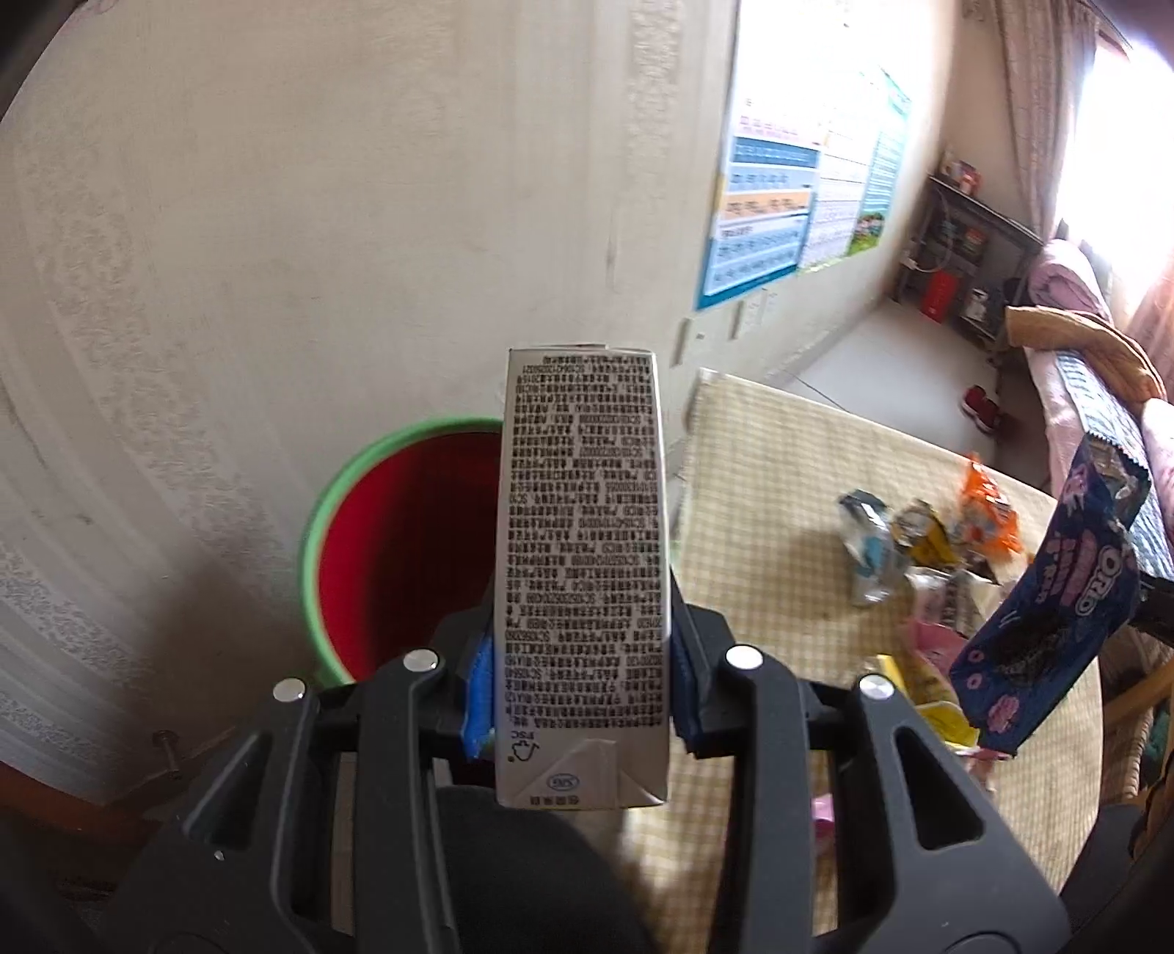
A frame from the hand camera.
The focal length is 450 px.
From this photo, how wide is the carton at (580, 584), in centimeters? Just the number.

3.6

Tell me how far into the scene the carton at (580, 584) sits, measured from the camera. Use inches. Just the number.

3.6

